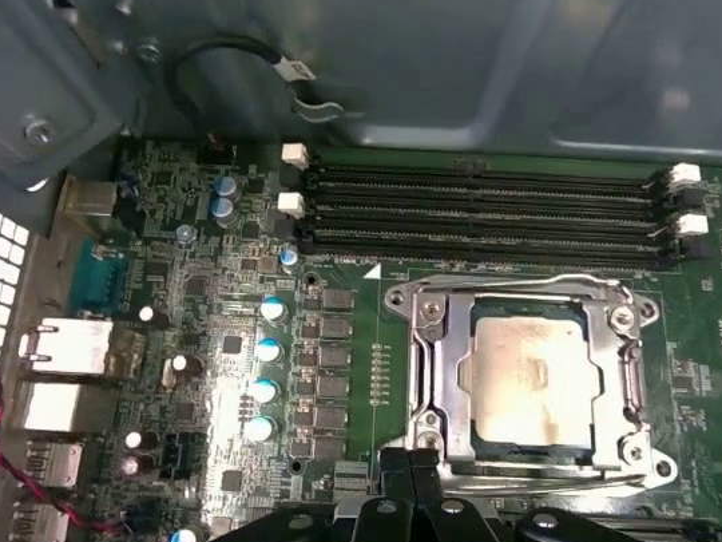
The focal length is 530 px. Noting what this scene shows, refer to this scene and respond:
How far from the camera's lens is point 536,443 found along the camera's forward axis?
0.175 metres

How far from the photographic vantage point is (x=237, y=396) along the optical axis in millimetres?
187

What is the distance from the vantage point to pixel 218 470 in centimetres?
18.0

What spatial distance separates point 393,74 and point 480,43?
0.032m

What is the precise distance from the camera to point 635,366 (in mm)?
184

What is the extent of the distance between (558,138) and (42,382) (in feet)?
0.654

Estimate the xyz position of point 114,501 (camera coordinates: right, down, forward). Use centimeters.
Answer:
(-8.0, 7.5, 17.3)

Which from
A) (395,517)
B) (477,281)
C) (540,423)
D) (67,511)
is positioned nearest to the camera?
(395,517)

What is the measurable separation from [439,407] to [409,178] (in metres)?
0.087

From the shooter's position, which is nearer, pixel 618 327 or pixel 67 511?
pixel 67 511

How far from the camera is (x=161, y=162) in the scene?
21.4 cm

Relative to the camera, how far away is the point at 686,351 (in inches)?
7.54

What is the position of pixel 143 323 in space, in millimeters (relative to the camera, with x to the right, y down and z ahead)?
(-78, 19, 193)

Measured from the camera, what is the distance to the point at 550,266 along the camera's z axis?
0.200 metres

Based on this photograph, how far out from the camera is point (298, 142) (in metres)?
0.216

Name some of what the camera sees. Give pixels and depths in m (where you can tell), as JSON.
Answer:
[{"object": "cpu cover", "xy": [435, 371], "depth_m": 0.185}, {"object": "thin lever wire", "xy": [567, 277]}]

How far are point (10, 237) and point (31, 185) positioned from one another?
1.7 cm

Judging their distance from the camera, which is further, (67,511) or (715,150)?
(715,150)
